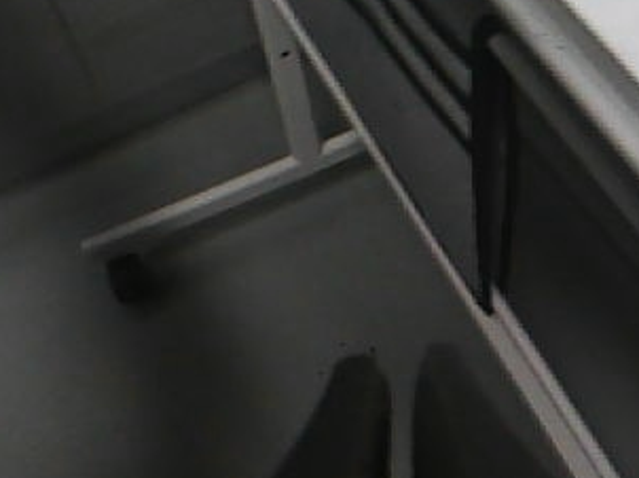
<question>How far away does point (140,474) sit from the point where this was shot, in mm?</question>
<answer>1223 mm.</answer>
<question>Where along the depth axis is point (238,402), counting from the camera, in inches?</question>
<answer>48.9 in.</answer>
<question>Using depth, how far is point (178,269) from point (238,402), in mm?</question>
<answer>202 mm.</answer>
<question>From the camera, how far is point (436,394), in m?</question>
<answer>0.101 m.</answer>
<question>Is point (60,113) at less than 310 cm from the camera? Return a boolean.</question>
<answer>True</answer>
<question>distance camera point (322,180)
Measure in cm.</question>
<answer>134.0 cm.</answer>
